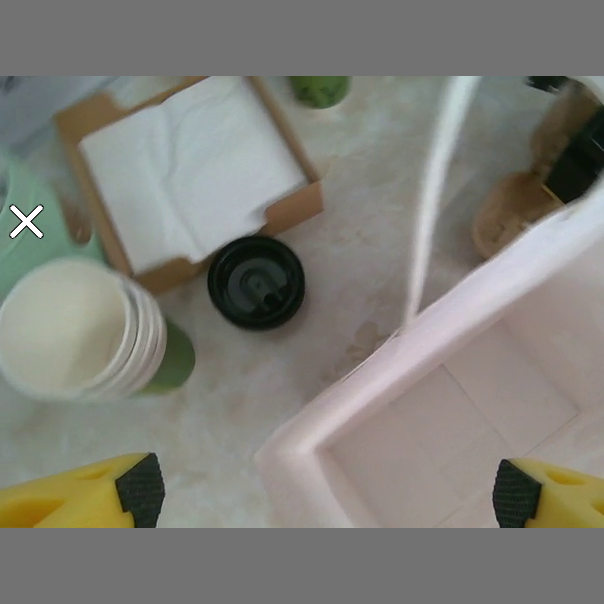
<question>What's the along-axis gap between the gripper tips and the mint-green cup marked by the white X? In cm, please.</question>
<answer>22.5 centimeters</answer>
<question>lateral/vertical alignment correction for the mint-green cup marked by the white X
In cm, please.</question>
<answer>21.8 centimeters to the left, then 1.3 centimeters up</answer>
